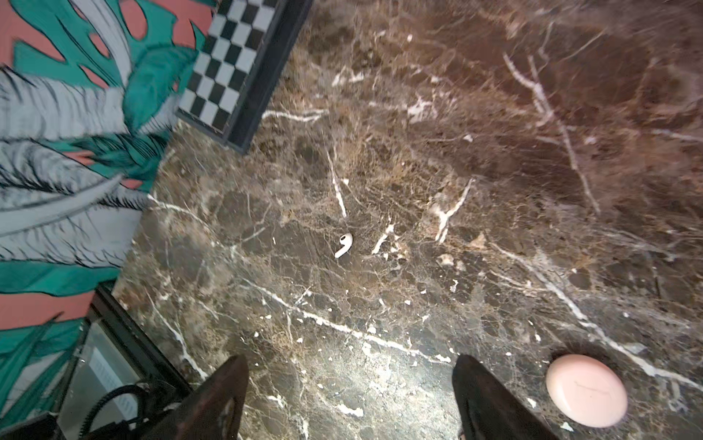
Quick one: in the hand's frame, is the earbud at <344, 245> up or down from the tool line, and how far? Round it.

6 cm down

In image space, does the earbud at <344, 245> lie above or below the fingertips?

above

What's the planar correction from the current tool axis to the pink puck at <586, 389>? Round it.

19 cm to the right, 11 cm down

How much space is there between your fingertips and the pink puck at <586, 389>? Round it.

approximately 23 cm

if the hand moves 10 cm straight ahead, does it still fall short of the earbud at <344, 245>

yes

